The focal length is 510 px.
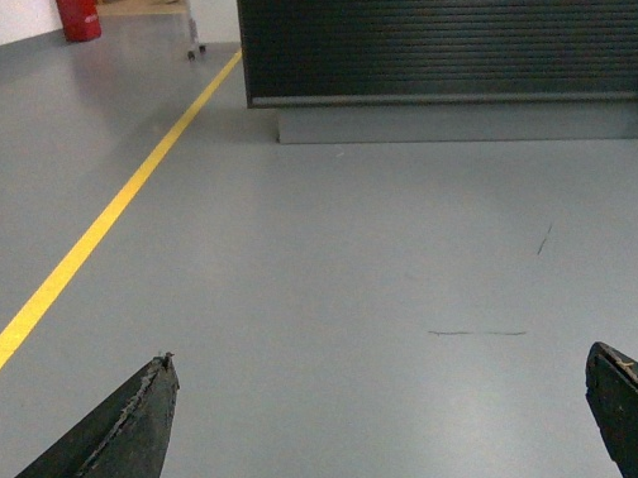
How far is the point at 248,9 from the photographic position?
1.509 meters

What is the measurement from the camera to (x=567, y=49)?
5.024ft

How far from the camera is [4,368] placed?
35.97 inches

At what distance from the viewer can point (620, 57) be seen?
5.057 feet

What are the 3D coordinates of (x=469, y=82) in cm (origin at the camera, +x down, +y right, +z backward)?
(-48.7, 46.5, -157.7)

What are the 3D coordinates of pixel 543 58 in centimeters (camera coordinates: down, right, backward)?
(-55.3, 68.6, -154.3)

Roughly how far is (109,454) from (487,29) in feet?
5.452

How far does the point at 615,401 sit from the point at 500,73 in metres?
1.652

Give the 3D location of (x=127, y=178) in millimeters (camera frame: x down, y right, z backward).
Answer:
(-191, -607, -1635)

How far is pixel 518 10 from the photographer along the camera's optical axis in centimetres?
148.2

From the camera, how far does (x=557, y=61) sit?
1547 mm

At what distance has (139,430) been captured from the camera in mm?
84

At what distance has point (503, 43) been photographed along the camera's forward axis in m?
1.525

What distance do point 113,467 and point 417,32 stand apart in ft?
5.270

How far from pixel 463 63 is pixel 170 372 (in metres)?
1.629

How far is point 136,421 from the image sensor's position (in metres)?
0.082
